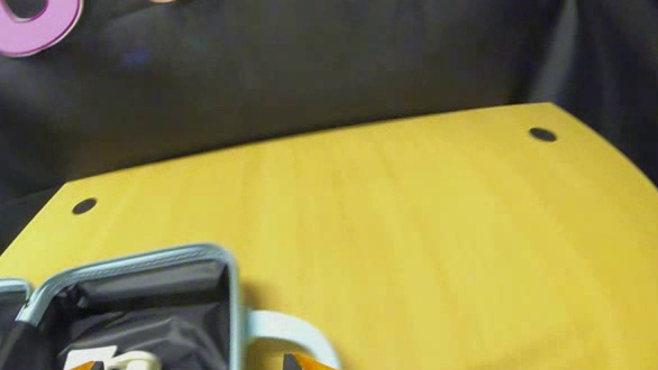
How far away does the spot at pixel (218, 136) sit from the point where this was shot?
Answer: approximately 25.8 inches
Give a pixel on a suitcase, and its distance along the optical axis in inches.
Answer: (190, 294), 12.7 inches
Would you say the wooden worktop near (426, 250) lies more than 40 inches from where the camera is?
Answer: no
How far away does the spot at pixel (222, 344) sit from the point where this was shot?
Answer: approximately 11.0 inches
